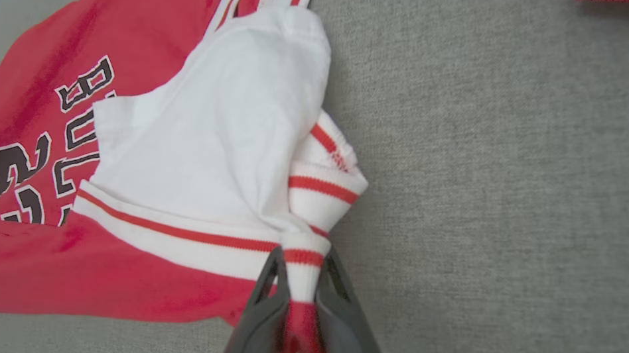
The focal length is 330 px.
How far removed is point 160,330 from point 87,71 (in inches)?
7.05

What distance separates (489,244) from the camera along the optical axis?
10.3 centimetres

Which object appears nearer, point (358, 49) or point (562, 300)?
point (562, 300)

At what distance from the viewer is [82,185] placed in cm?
16.0

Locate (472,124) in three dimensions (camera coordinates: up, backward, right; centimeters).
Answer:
(1.7, -11.8, 5.4)

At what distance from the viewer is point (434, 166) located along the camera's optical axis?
11.8 centimetres

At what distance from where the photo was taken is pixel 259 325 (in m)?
0.066

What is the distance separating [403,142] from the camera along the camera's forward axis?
0.125 metres

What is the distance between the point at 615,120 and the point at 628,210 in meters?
0.028

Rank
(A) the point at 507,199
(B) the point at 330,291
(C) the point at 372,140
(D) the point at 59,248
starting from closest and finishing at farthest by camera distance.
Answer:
(B) the point at 330,291 → (A) the point at 507,199 → (C) the point at 372,140 → (D) the point at 59,248

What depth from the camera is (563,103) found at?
109 mm

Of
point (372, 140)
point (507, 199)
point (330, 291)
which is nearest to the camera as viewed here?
point (330, 291)

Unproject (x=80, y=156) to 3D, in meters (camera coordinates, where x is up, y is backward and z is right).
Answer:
(0.012, -0.194, -0.142)

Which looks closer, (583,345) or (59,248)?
(583,345)

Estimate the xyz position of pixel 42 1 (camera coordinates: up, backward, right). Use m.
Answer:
(0.188, -0.354, -0.291)

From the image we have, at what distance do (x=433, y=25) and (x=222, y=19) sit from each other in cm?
9.9

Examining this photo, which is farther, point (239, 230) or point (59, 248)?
point (59, 248)

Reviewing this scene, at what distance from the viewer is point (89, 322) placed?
167mm

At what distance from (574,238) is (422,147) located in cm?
5.3

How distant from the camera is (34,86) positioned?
23.0cm

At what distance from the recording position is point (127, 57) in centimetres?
20.4

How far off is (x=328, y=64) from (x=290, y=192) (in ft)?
0.185

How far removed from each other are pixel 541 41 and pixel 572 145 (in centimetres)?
3.9
